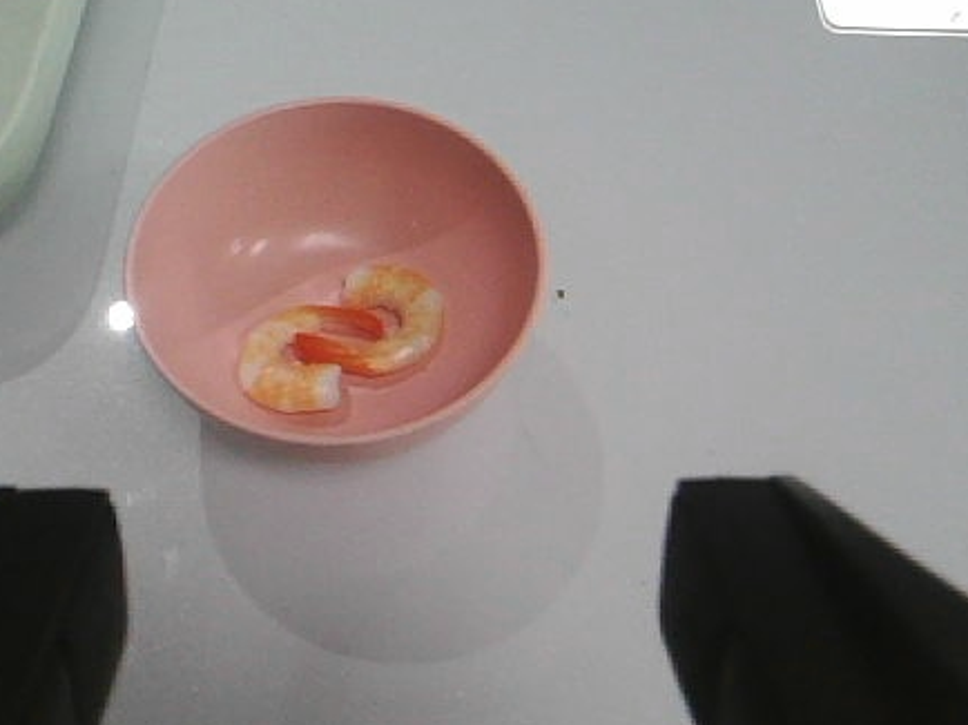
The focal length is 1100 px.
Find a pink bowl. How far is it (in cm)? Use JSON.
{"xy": [311, 190], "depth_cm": 40.6}
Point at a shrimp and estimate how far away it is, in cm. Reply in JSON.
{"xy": [400, 291], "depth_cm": 40.1}
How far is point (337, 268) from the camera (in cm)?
41.0
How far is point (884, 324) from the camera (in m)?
0.409
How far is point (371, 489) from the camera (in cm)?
37.5
